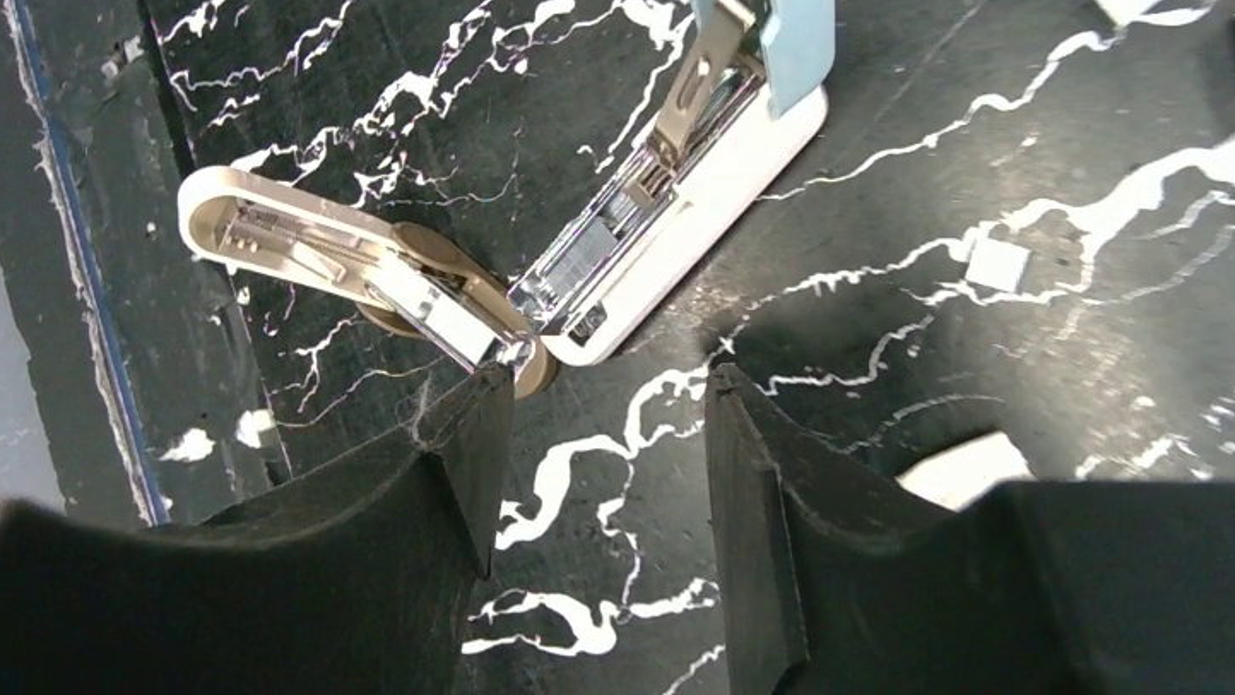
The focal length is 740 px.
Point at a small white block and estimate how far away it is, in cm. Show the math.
Position in the image: (996, 262)
Endpoints: (970, 256), (1022, 273)
Span in the image = √((1022 - 970)² + (273 - 256)²) = 55 px
Actual span ≈ 1.3 cm
Depth = focal length · actual span / span in the image = 740 · 1.3 / 55 = 17.5 cm
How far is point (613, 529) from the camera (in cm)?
22.6
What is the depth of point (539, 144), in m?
0.232
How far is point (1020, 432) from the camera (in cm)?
18.4
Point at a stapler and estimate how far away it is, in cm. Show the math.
Position in the image: (255, 225)
Endpoints: (183, 185), (538, 341)
Span in the image = √((538 - 183)² + (341 - 185)²) = 388 px
Actual span ≈ 10.4 cm
Depth = focal length · actual span / span in the image = 740 · 10.4 / 388 = 19.8 cm
